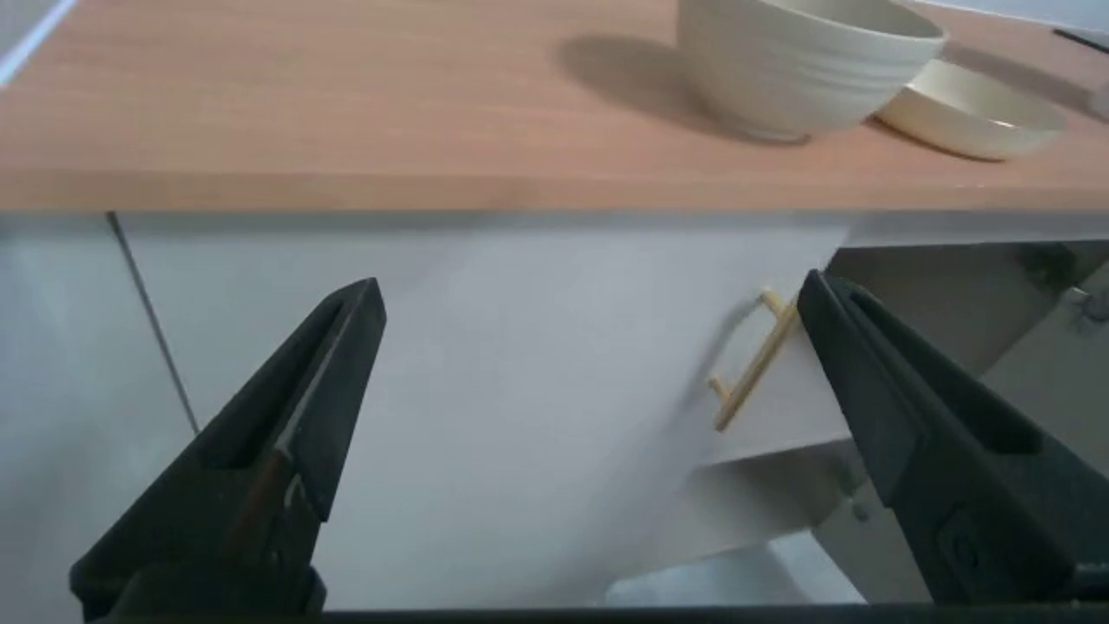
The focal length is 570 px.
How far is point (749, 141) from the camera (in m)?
0.290
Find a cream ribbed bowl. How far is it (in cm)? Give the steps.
Location: (806, 59)
Edges: (685, 70), (920, 70)
Span in the image = 920 − 685 = 235 px
Real span ≈ 10.6 cm
Depth = focal length × real span / span in the image = 570 × 10.6 / 235 = 25.7 cm
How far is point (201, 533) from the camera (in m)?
0.065
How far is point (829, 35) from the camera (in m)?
0.228
